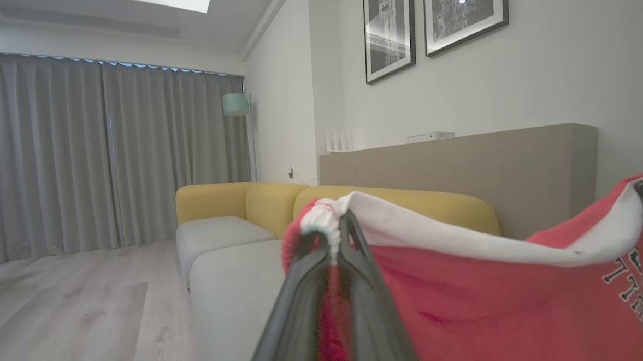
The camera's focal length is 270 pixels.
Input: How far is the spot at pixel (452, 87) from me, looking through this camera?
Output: ~133 cm
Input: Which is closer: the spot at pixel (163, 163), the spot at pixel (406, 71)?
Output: the spot at pixel (406, 71)
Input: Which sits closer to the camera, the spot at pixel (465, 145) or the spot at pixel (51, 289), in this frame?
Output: the spot at pixel (465, 145)
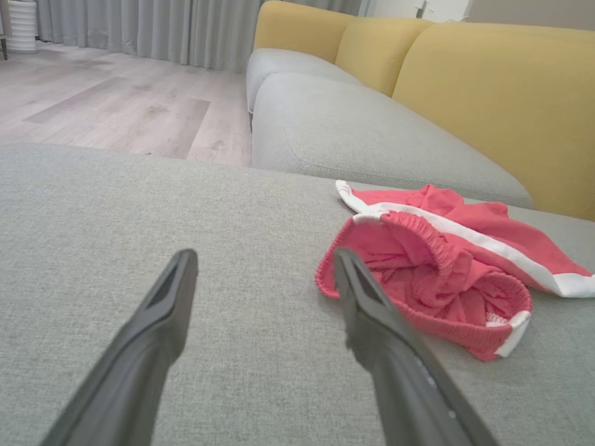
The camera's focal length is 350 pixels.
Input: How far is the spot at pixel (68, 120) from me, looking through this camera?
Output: ~149 cm
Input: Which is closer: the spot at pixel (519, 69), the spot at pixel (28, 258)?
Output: the spot at pixel (28, 258)
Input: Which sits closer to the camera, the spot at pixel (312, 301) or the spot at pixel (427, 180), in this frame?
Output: the spot at pixel (312, 301)
